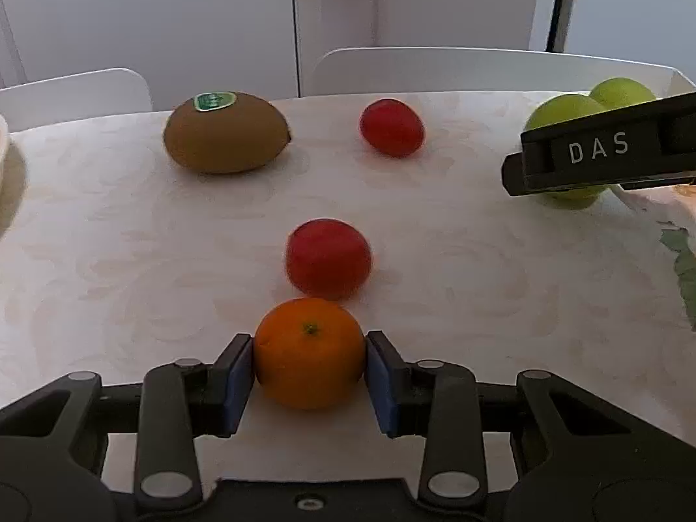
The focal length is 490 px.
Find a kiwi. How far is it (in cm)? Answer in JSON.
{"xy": [217, 131], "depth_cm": 22.5}
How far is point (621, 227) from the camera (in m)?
0.207
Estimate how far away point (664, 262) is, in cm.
18.9
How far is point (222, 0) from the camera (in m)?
1.016
